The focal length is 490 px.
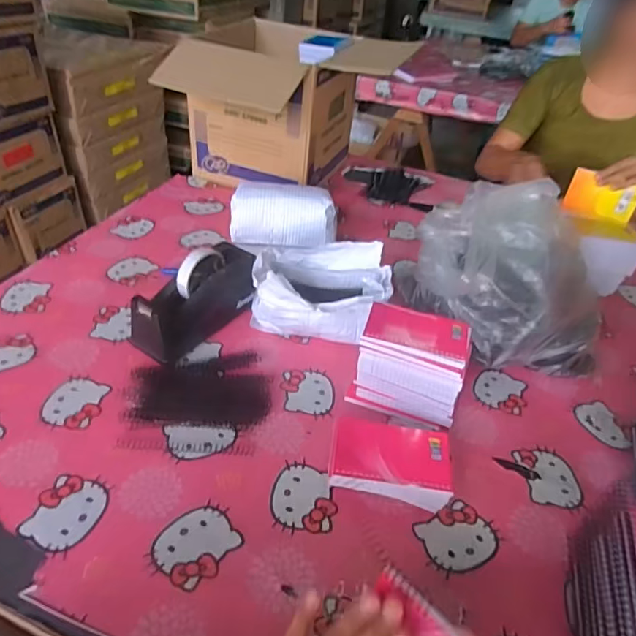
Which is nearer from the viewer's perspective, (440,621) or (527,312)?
(440,621)

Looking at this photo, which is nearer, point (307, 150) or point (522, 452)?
point (522, 452)

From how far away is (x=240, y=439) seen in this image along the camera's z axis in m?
0.620

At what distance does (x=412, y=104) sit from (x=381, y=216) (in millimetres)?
1286

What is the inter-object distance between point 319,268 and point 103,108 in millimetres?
2063

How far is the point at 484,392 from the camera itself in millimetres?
721

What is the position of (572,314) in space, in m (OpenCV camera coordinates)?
(0.375, -0.005, 0.730)

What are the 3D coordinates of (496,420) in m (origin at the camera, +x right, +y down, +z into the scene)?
(0.247, 0.142, 0.683)

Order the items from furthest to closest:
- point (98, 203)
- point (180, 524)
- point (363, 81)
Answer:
point (98, 203) > point (363, 81) > point (180, 524)

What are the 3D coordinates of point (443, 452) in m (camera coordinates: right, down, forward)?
(0.145, 0.156, 0.574)

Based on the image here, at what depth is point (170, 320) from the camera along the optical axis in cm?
69.3

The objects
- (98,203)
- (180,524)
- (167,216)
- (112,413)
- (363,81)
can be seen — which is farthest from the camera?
(98,203)

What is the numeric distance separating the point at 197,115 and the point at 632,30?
1.023 m

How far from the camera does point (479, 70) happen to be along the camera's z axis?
2.456 metres

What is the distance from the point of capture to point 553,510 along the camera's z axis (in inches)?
22.95

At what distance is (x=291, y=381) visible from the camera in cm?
70.7

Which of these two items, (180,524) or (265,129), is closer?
(180,524)

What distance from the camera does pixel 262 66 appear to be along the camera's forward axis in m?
1.088

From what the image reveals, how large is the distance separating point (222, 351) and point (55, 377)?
228mm

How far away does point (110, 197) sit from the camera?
2.539 meters

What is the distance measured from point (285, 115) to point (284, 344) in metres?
0.523

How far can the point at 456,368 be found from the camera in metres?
0.614

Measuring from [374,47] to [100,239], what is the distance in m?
0.707
